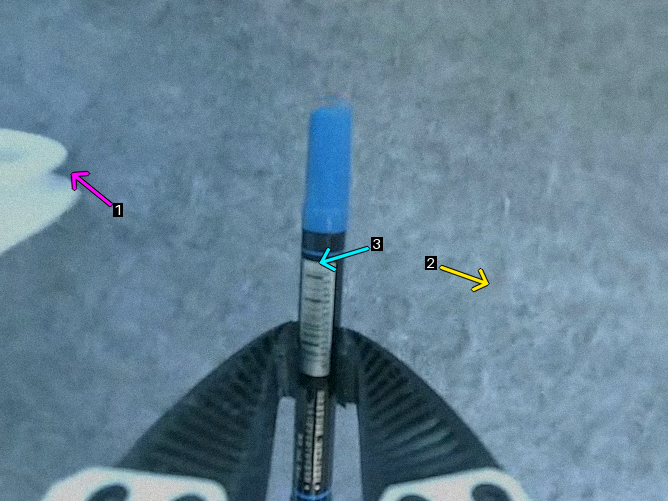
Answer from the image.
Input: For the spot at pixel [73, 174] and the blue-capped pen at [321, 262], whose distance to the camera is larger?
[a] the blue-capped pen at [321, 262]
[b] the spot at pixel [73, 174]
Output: [b] the spot at pixel [73, 174]
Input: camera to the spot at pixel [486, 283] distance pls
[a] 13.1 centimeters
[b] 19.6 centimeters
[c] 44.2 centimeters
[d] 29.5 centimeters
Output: [b] 19.6 centimeters
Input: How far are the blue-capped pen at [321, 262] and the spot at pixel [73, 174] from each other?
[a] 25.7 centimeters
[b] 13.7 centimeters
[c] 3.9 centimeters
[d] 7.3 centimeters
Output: [b] 13.7 centimeters
